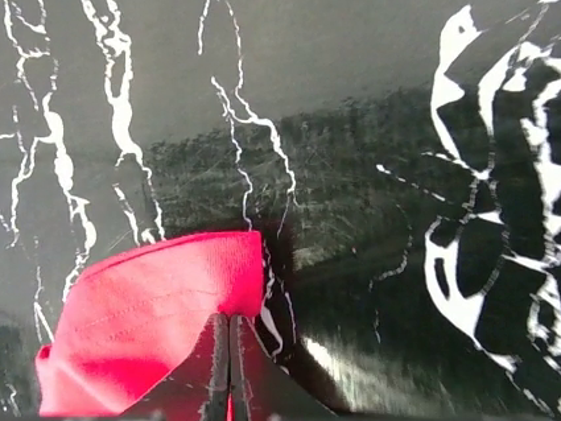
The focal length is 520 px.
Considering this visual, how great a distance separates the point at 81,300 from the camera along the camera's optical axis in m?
0.171

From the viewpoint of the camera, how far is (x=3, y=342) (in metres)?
0.219

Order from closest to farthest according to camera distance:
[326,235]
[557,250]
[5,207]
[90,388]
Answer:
[557,250]
[326,235]
[90,388]
[5,207]

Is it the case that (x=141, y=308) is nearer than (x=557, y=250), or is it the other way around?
(x=557, y=250)

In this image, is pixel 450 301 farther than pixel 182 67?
No

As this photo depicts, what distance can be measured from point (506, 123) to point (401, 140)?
2.4 centimetres

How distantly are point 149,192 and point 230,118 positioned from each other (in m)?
0.039

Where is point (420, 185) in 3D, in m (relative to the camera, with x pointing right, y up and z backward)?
(0.035, 0.006, -0.135)

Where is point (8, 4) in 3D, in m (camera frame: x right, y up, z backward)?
(-0.102, 0.077, -0.192)

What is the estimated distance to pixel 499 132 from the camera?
127 mm

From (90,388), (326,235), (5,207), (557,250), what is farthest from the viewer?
(5,207)

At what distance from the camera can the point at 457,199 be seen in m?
0.132

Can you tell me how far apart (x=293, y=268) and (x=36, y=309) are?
4.78 inches

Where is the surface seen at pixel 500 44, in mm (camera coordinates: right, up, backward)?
(50, 37, -125)

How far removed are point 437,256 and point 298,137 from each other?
0.049 meters

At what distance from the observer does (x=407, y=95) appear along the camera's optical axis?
135mm

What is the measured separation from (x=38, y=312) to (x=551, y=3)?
0.200 meters

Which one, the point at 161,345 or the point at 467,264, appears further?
the point at 161,345

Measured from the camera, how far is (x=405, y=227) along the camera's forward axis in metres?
0.138

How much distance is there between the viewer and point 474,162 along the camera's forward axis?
13.0 centimetres

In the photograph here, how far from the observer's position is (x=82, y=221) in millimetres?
188

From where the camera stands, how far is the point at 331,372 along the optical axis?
0.497 feet
